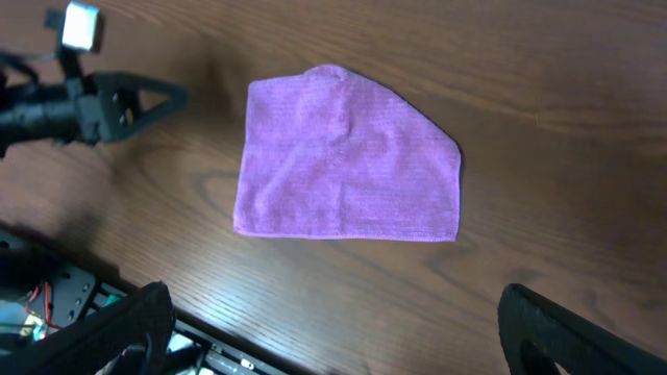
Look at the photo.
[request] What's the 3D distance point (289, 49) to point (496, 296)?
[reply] About 43.8 centimetres.
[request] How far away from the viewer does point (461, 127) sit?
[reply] About 44.4 centimetres.
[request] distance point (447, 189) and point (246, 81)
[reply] About 32.7 centimetres.
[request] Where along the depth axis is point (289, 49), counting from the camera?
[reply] About 51.3 centimetres.
